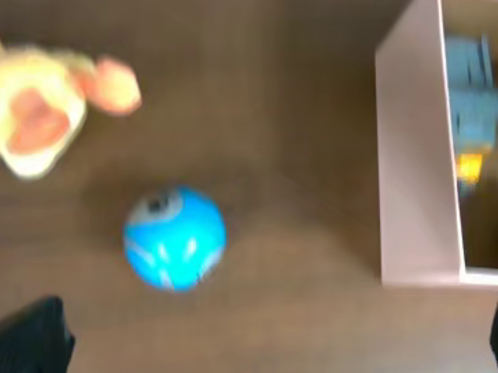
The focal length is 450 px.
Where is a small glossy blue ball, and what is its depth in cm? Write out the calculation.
Location: (176, 237)
Opposite edges: (136, 273), (210, 200)
Size in pixels = √((210 - 136)² + (273 - 200)²) = 104 px
Physical size ≈ 5.8 cm
Distance = focal length × physical size / size in pixels = 450 × 5.8 / 104 = 25.1 cm
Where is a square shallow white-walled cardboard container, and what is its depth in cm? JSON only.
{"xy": [415, 159], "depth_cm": 27.9}
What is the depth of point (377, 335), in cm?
30.2
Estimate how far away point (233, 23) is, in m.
0.354
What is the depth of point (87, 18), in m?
0.334
